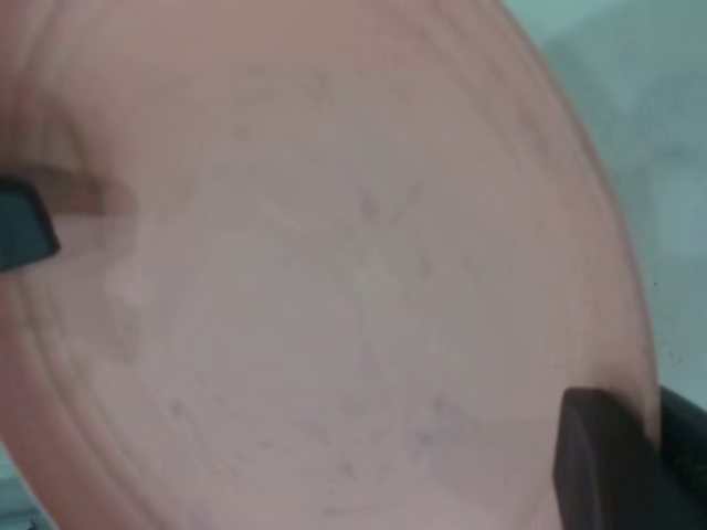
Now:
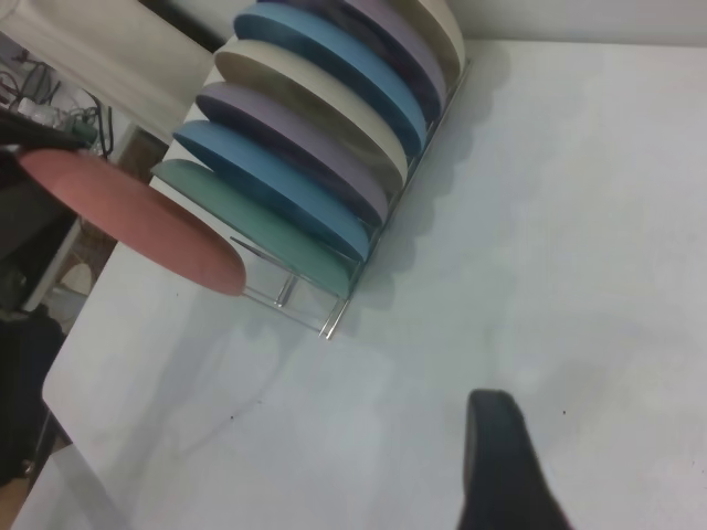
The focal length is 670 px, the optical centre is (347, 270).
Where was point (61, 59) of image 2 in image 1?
out of view
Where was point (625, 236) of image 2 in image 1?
out of view
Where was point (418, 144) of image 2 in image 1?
out of view
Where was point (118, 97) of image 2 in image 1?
out of view
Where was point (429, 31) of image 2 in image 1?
out of view
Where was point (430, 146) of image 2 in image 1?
out of view
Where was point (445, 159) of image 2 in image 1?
out of view
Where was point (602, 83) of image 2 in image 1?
out of view
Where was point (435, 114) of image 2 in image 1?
out of view
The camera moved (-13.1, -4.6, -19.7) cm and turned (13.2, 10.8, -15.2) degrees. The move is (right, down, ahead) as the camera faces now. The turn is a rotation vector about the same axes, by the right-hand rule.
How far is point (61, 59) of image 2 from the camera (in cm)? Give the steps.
Match in image 1: out of view, so can't triangulate
Estimated depth ≈ 131.2 cm
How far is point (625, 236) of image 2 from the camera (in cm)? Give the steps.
Match in image 1: out of view, so can't triangulate
Estimated depth ≈ 47.4 cm
